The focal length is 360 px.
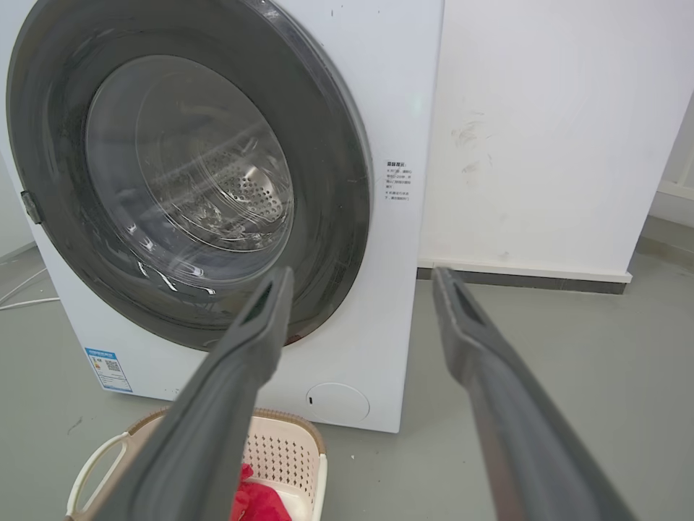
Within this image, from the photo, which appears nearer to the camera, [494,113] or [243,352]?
[243,352]

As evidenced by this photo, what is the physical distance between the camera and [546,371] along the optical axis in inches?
31.94

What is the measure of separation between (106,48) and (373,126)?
307 millimetres

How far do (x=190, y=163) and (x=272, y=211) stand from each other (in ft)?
0.441

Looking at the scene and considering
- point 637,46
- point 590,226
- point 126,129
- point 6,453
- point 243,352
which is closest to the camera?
point 243,352

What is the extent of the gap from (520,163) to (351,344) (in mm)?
717

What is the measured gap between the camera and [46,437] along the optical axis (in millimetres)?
675

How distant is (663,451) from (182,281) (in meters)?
0.910

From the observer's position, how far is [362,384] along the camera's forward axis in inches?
23.57

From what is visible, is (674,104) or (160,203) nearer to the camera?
(160,203)

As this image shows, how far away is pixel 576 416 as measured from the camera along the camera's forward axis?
0.692 metres

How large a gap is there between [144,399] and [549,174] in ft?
3.673

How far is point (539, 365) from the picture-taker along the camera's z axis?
828mm

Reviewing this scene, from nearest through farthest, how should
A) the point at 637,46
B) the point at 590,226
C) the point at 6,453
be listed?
the point at 6,453 < the point at 637,46 < the point at 590,226

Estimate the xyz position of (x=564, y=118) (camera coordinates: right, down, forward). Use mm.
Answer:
(549, -360, 877)

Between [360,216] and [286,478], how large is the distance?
45.7 cm

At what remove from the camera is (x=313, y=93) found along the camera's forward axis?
336 mm

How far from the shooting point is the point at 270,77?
1.147 feet

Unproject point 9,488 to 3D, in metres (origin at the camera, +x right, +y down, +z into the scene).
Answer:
(-0.576, 0.388, 0.589)

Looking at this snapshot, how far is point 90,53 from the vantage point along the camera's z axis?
393mm

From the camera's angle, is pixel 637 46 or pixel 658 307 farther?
pixel 658 307

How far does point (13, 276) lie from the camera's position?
1.196 meters

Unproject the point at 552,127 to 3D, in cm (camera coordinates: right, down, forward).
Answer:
(52.6, -34.1, 89.1)
